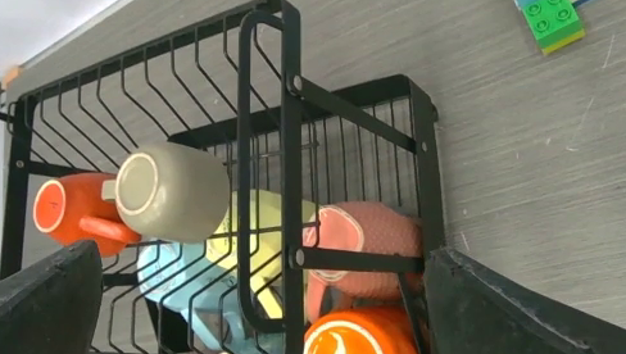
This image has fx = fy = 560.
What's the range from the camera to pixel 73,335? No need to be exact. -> 0.12 meters
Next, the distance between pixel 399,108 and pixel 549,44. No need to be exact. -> 0.14 meters
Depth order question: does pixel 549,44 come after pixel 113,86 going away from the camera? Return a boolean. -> False
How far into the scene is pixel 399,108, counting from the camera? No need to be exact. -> 0.53 meters
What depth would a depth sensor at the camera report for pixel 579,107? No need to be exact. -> 0.45 meters
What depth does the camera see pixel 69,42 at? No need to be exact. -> 0.86 meters
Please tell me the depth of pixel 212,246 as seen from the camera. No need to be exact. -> 0.45 meters
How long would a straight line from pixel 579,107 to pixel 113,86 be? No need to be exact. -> 0.60 meters
